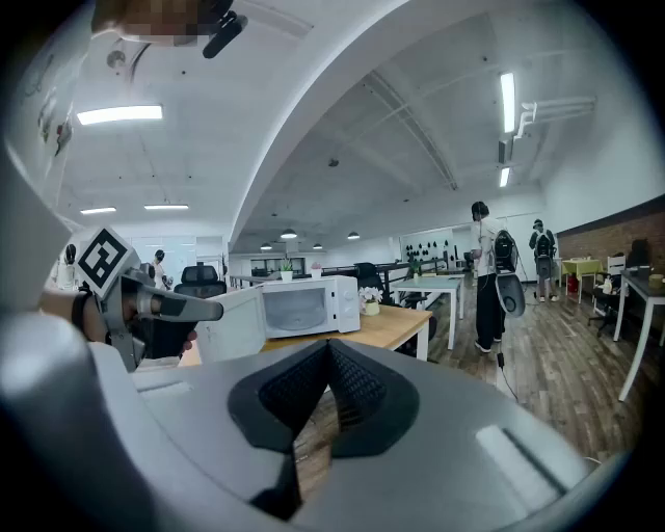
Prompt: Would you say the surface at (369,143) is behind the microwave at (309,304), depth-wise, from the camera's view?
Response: yes

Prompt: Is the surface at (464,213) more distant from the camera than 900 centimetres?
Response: no

